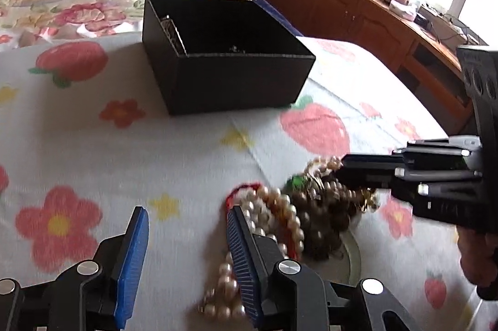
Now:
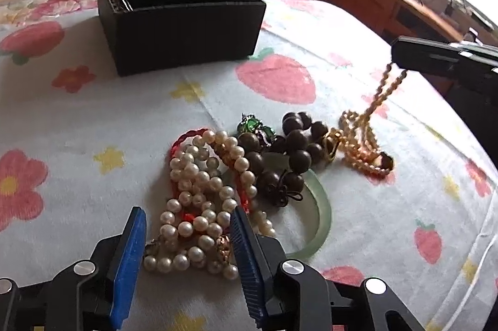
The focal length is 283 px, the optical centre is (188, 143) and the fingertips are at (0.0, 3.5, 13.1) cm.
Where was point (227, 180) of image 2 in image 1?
[280, 237]
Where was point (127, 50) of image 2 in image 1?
[182, 92]
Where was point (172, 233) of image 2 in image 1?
[232, 285]
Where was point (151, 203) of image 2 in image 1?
[209, 256]
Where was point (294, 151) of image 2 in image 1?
[334, 209]
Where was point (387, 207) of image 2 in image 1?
[404, 260]
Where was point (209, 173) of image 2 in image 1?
[263, 229]
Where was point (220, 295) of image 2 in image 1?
out of view
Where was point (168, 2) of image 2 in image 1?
[228, 48]
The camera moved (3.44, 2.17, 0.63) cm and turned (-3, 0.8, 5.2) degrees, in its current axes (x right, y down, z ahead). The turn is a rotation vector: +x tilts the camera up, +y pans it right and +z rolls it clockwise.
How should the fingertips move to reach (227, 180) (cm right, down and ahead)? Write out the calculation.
In image 1: (280, 237)
Lens distortion: too large to triangulate
Depth by eye ≈ 15.2 cm
Right of the camera = (x - centre x) · depth / focal length = (227 - 188) · 15.2 / 283 = 2.1 cm
Down from the camera = (y - centre y) · depth / focal length = (180 - 143) · 15.2 / 283 = 2.0 cm
From the fingertips = (right, down, depth) - fingertips = (2.1, 2.0, 15.2) - (0.0, 3.5, 13.1) = (2.1, -1.5, 2.1) cm
Between the fingers? no
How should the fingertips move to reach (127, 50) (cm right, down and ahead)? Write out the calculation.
In image 1: (182, 92)
Lens distortion: too large to triangulate
Depth by eye ≈ 19.8 cm
Right of the camera ≈ -4.6 cm
Down from the camera ≈ -6.9 cm
From the fingertips = (right, down, depth) - fingertips = (-4.6, -6.9, 19.8) - (0.0, 3.5, 13.1) = (-4.6, -10.4, 6.7) cm
Between the fingers? no
